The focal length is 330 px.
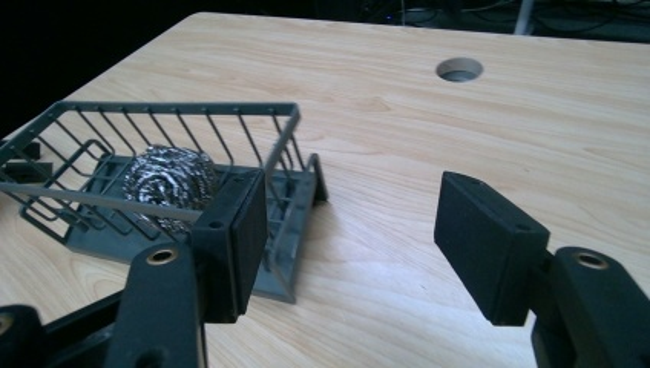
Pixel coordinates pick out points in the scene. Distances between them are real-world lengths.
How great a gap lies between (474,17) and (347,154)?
172.6cm

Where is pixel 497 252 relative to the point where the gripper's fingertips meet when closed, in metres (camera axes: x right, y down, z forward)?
(0.030, 0.007, -0.037)

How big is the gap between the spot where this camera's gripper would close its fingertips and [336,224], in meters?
0.158

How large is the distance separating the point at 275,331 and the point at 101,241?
17.7 cm

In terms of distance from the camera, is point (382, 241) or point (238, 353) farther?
point (382, 241)

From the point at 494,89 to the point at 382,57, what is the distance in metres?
0.141

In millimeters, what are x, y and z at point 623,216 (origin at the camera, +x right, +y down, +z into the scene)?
(205, 22, 226)

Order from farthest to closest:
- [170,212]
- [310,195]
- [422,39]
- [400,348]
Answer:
[422,39]
[310,195]
[400,348]
[170,212]

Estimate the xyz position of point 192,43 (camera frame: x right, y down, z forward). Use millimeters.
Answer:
(-222, -239, 560)

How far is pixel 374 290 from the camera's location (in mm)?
227

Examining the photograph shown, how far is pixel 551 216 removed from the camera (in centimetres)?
23.6

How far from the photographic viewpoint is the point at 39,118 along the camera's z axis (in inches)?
10.67

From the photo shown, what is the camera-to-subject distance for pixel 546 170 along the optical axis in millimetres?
261

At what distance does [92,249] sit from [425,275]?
0.274 meters

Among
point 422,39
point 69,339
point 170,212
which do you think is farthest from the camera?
point 422,39

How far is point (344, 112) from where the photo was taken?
14.02 inches

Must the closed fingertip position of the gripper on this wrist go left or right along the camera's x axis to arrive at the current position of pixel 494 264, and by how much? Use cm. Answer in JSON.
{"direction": "right", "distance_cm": 3.0}

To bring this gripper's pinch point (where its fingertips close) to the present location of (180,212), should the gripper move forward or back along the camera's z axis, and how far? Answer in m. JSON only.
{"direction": "forward", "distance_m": 0.058}

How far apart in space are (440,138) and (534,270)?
9.76 inches

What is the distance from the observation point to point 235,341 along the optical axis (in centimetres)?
22.4

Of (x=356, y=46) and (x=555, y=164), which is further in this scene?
(x=356, y=46)

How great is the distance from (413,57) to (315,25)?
0.618 ft

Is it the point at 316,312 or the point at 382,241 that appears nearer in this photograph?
the point at 316,312

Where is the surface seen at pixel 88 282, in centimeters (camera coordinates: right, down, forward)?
(-20.0, 8.3, 28.0)

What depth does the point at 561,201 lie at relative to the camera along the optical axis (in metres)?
0.242

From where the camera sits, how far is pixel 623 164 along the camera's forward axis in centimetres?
25.1

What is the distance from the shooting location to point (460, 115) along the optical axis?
31.8 centimetres
